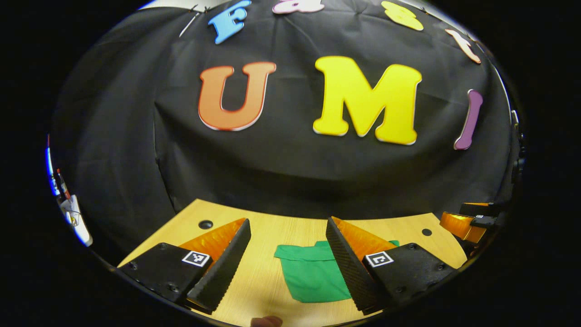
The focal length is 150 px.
In terms of distance from the camera, does the green shirt near 313,274 exceed the spot at pixel 181,233? Answer: no
Seen from the camera, which is farther off, the spot at pixel 215,233 or the spot at pixel 297,234? Answer: spot at pixel 297,234
please estimate depth for the light wooden table near 272,227
Use millimetres. A rough figure will do. Leave out the unit. Answer: 450
